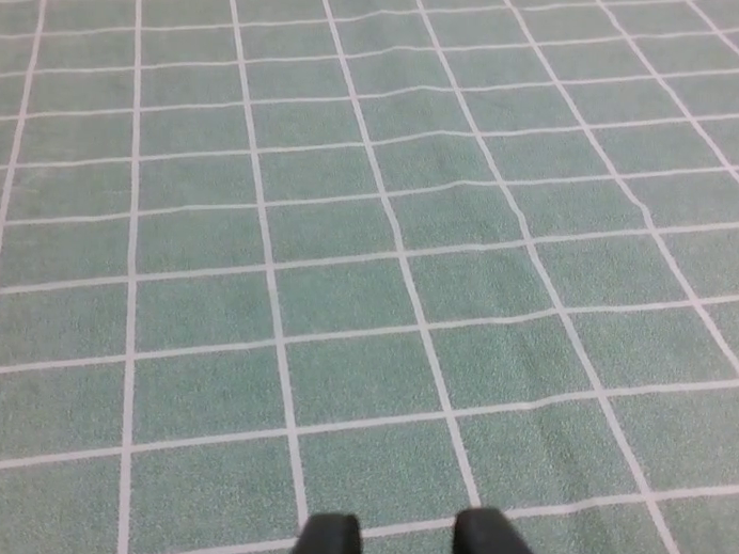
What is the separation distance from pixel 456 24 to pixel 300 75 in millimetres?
94

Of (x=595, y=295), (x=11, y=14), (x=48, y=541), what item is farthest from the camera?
(x=11, y=14)

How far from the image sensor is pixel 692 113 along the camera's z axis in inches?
17.18

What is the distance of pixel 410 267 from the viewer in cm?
35.2

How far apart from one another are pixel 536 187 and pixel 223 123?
0.139 metres

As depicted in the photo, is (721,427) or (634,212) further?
(634,212)

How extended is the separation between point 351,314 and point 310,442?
0.193 ft

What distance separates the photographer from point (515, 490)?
27.3 cm

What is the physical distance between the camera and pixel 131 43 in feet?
1.592

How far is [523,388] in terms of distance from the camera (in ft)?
1.001

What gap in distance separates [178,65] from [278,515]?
0.885ft

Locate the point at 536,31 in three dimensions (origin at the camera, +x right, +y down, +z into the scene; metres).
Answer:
(0.084, -0.124, 0.499)

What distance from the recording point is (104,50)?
47.9 centimetres

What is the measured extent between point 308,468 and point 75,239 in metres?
0.142

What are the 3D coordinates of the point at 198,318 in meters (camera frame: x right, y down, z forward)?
(-0.058, 0.014, 0.328)

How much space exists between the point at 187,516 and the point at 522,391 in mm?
110

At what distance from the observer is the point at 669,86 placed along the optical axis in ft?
1.495

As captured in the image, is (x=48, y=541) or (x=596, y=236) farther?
(x=596, y=236)

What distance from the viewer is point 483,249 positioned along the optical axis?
360 millimetres

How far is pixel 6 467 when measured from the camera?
0.277 metres

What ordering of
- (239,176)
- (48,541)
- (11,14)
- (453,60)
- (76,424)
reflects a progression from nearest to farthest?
(48,541)
(76,424)
(239,176)
(453,60)
(11,14)

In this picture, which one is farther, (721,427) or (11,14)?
(11,14)

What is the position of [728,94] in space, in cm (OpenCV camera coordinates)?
(16.4, -8.3, 45.0)
